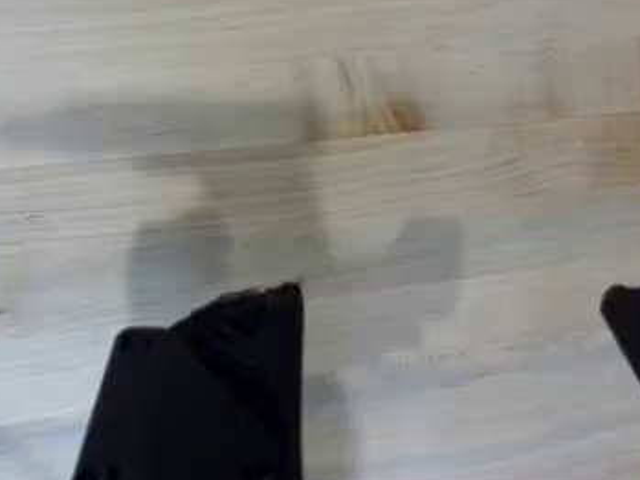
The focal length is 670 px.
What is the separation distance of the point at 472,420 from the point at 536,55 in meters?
0.229

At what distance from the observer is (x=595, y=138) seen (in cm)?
42.4

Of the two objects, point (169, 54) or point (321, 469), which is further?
point (321, 469)

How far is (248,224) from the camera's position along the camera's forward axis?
381 millimetres

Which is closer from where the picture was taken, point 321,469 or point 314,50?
point 314,50

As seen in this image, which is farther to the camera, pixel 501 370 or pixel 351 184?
pixel 501 370

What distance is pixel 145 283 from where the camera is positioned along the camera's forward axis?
14.60 inches

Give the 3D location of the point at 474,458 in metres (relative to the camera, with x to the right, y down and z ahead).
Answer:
(0.098, 0.140, 0.426)

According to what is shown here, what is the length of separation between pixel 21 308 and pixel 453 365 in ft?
0.839

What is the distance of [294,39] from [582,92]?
183 mm

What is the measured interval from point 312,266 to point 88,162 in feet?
0.451

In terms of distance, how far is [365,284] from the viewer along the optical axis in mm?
399

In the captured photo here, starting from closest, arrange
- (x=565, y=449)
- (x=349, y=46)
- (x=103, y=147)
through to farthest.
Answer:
(x=103, y=147)
(x=349, y=46)
(x=565, y=449)

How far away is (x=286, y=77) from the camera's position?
1.241 feet

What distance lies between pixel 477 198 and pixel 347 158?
8.5 centimetres

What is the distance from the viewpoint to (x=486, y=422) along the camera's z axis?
425mm

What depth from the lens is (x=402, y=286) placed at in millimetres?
405

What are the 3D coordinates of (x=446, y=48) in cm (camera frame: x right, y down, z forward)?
(7.4, -11.2, 39.4)

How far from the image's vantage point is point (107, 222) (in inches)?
14.31

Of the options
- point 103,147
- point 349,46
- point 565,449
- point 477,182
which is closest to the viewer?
point 103,147

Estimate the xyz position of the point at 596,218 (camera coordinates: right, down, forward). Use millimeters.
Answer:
(176, -13, 429)

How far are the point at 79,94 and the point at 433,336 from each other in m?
0.247

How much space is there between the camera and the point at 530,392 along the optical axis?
430 mm
